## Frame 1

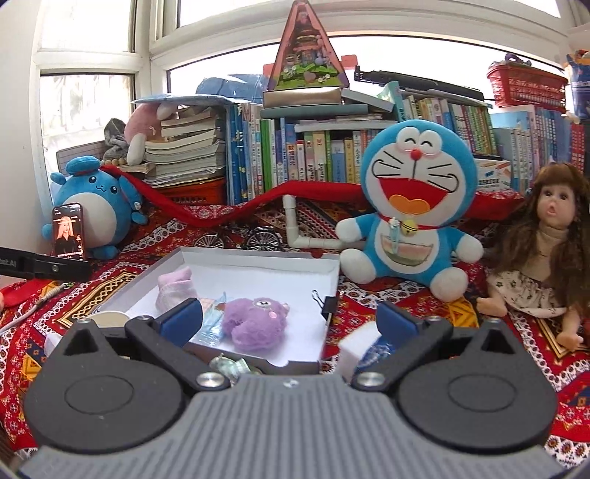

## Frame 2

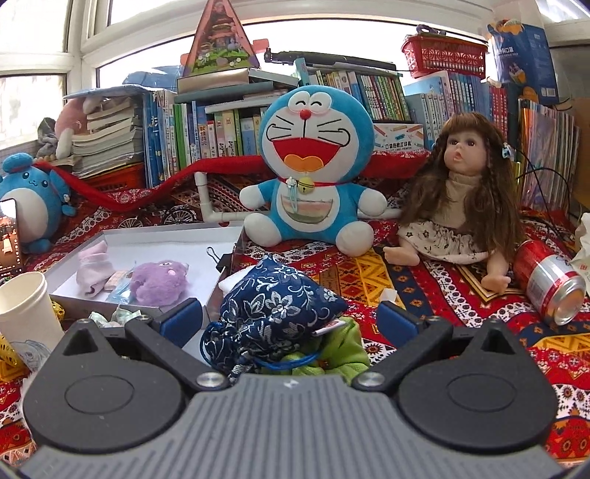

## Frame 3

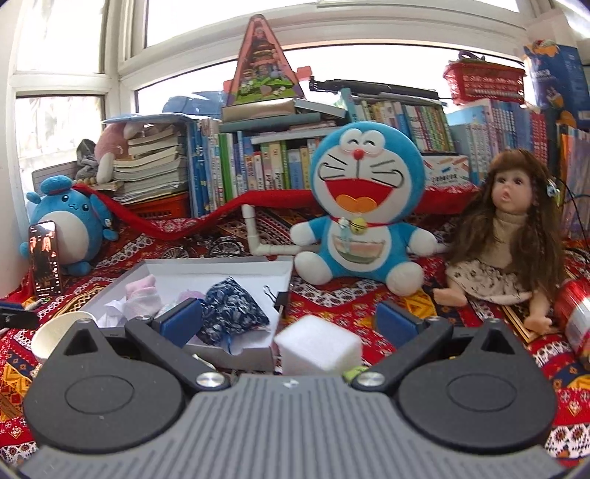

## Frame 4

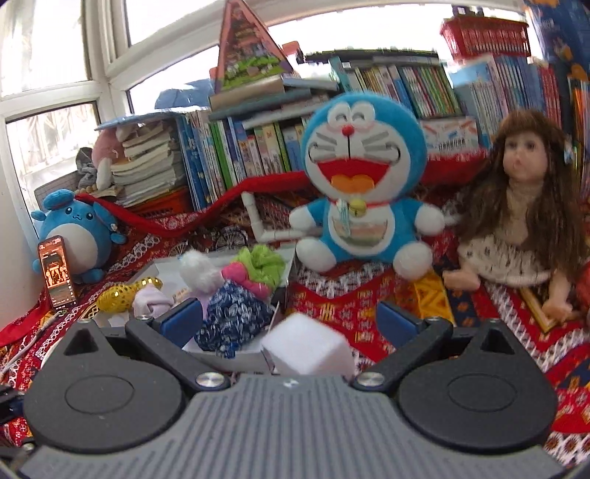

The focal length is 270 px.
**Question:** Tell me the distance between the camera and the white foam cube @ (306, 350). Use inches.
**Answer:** 8.0 inches.

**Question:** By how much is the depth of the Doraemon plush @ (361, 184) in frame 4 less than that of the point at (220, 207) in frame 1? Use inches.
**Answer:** 8.6 inches.

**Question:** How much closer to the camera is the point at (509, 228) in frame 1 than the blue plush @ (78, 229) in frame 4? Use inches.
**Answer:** 6.8 inches.

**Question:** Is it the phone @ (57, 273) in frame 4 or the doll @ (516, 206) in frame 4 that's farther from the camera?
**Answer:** The phone.

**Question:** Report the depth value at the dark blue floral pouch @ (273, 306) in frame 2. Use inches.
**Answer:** 6.6 inches.

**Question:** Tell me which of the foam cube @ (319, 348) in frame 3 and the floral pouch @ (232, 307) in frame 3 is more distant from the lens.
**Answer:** The floral pouch.

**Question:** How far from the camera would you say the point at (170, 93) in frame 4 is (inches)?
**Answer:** 26.5 inches.

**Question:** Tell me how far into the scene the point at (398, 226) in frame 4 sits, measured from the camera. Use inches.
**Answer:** 13.6 inches.

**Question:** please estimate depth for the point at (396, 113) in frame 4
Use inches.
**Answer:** 11.3 inches.

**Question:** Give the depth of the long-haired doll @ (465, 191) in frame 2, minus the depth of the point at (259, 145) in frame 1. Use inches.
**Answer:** -8.3 inches.

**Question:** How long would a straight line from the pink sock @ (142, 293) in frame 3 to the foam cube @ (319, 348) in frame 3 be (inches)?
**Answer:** 10.3 inches.

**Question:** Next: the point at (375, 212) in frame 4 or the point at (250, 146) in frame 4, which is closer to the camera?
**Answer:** The point at (375, 212) in frame 4.

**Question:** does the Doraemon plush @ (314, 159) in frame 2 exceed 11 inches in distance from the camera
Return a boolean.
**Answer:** True

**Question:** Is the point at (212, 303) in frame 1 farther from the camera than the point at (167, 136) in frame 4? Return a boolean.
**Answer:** False

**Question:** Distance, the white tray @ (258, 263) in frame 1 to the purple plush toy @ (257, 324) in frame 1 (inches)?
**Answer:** 7.5 inches.

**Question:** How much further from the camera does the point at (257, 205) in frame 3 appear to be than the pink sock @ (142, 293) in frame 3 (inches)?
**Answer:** 7.5 inches.

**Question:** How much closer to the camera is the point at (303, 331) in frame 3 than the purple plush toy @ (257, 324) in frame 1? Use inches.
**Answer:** 2.0 inches.

